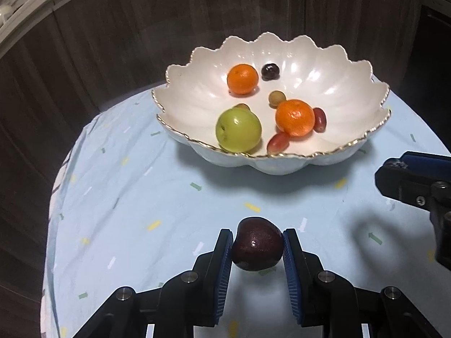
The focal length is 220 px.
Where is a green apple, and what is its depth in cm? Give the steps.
Pixel: (238, 128)
Edge pixels: (215, 129), (261, 129)
Size in the image = 261 - 215 = 46 px
Real size ≈ 4.7 cm
Depth = focal length * real size / size in the image = 220 * 4.7 / 46 = 22.5 cm
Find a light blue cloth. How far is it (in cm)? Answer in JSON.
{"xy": [140, 203], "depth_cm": 21.5}
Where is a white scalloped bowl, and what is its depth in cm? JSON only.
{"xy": [323, 78], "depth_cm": 30.9}
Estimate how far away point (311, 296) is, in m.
0.07
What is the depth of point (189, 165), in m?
0.24
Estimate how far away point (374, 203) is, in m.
0.20
